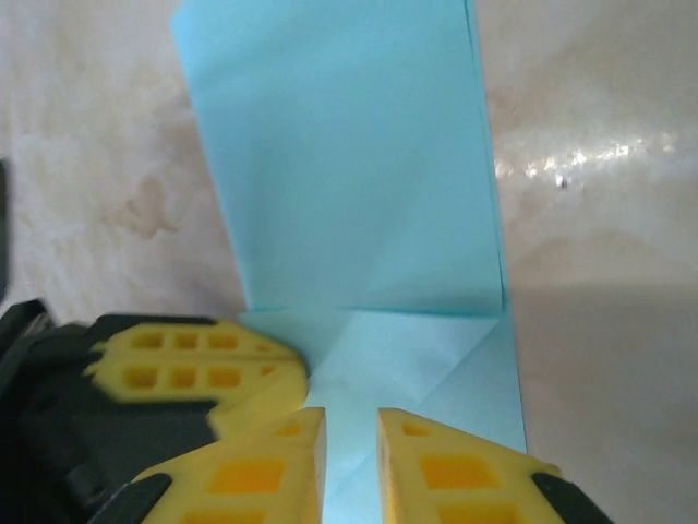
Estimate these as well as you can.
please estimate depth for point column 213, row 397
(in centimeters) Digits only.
12.3

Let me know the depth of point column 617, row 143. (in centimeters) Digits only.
7.8

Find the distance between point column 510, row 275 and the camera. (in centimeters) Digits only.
9.7

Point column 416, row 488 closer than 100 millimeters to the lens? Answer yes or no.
yes

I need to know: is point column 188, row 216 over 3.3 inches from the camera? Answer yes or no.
yes

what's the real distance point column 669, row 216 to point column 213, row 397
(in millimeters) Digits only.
117

